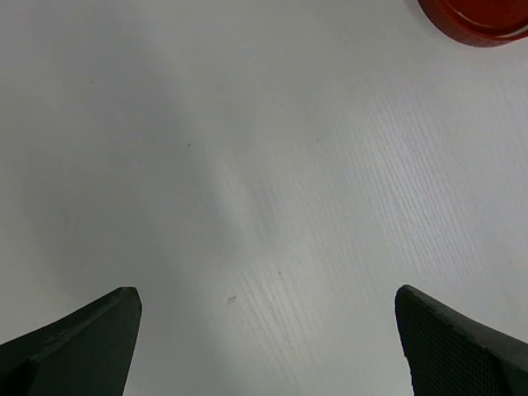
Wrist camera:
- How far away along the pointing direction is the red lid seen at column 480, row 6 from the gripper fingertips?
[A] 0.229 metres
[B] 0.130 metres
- A
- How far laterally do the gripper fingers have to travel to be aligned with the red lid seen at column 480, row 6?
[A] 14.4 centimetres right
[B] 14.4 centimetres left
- A
